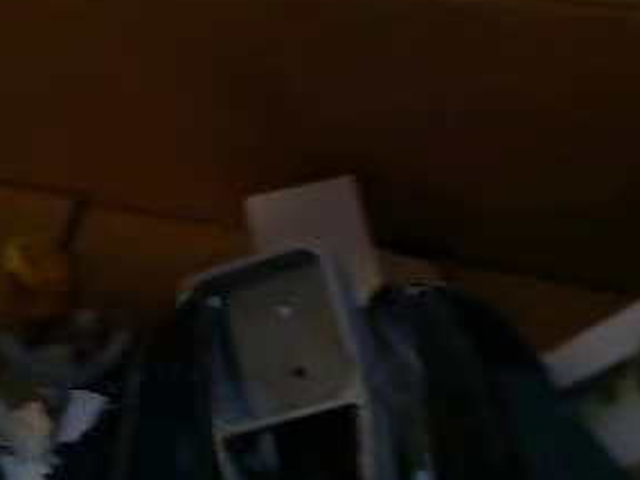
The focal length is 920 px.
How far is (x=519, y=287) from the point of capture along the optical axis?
1.179 ft

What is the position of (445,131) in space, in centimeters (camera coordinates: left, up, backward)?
(-4.0, 3.5, -30.0)

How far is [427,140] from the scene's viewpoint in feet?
1.001

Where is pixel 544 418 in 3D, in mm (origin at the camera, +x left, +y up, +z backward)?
(-19, -15, -81)

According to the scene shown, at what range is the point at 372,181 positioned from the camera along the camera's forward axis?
0.330 metres

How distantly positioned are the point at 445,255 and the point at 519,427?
0.283 metres

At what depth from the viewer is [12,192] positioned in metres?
0.387

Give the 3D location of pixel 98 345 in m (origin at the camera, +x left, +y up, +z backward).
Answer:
(0.086, -0.041, -0.355)

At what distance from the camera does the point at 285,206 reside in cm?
32.9

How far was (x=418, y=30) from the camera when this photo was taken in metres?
0.268

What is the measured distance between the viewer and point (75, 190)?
37.7cm

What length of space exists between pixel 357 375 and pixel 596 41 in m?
0.116

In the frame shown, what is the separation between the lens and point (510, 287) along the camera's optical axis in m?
0.360

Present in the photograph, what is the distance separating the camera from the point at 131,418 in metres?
0.083

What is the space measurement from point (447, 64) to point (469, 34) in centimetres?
1.3
